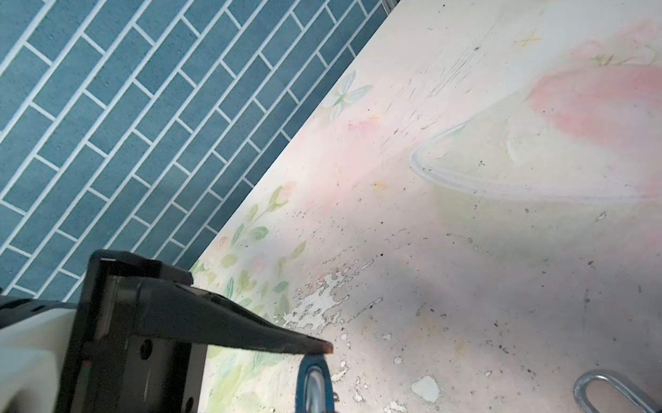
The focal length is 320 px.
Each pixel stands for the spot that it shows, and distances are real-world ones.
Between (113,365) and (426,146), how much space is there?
369 mm

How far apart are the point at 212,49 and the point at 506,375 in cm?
61.8

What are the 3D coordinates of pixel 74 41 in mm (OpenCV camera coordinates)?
(-387, -229, 487)

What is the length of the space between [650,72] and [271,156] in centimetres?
56.6

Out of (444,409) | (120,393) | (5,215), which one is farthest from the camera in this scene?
(5,215)

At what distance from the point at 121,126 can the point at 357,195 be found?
43.0 cm

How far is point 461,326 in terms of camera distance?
10.02 inches

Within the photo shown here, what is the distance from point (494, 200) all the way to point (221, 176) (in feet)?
1.709

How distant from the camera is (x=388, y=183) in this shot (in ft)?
1.319

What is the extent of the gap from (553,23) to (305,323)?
415 mm

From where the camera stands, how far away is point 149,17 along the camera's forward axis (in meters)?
0.528

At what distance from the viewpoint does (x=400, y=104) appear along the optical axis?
0.481 m

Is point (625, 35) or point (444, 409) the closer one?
point (444, 409)

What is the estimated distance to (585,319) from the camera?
0.701ft

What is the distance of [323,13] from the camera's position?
26.49 inches

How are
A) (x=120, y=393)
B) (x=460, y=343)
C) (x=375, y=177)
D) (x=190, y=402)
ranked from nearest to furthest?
(x=120, y=393)
(x=190, y=402)
(x=460, y=343)
(x=375, y=177)

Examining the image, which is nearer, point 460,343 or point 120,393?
point 120,393

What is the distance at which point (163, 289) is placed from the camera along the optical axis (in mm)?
119

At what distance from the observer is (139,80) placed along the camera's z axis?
0.542 meters

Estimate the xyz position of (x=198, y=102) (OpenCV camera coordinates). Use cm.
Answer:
(-24.7, -17.5, 59.7)

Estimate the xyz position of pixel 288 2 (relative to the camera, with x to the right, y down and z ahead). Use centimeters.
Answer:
(-8.2, -34.8, 63.2)

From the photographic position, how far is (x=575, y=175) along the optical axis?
0.275 m

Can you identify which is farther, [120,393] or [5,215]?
[5,215]
